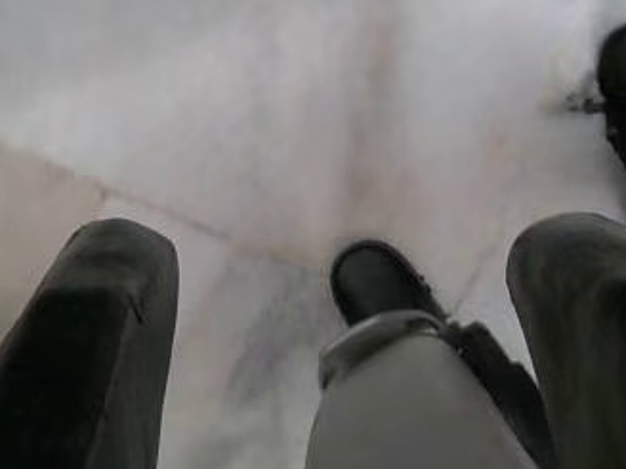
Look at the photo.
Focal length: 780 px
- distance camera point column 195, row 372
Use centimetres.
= 65.5
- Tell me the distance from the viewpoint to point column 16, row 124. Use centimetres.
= 62.7
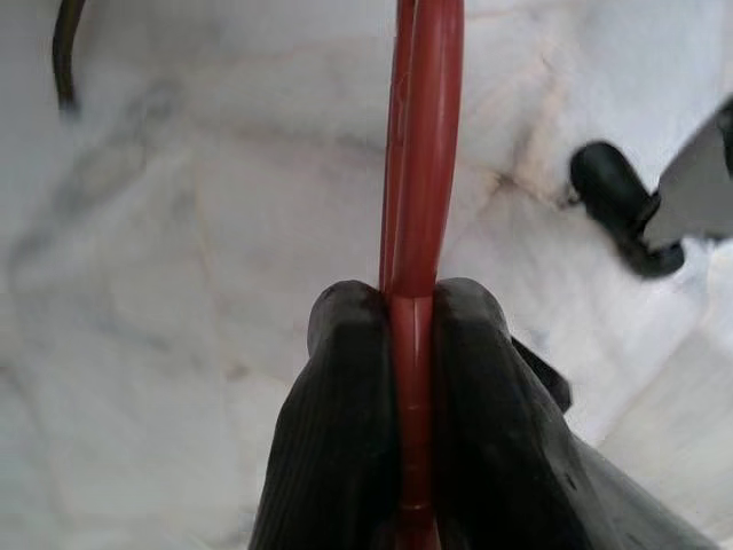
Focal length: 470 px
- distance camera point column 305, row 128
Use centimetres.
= 63.1
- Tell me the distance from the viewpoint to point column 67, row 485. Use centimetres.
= 81.1
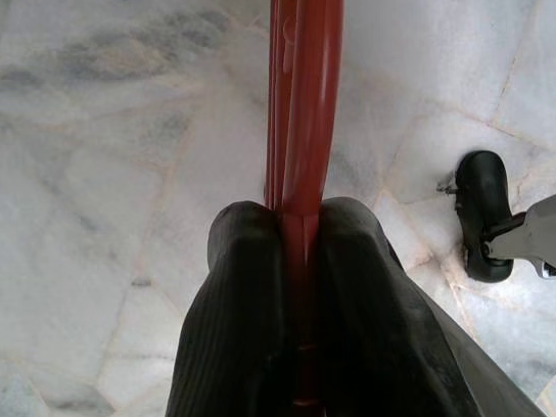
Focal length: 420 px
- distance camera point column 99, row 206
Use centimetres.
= 64.9
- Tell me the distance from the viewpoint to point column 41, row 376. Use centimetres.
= 69.5
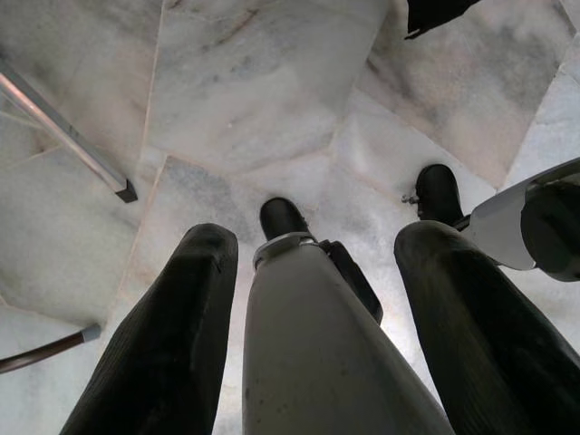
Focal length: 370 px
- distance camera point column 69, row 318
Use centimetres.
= 63.9
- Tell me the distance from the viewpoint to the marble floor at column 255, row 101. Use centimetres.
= 61.2
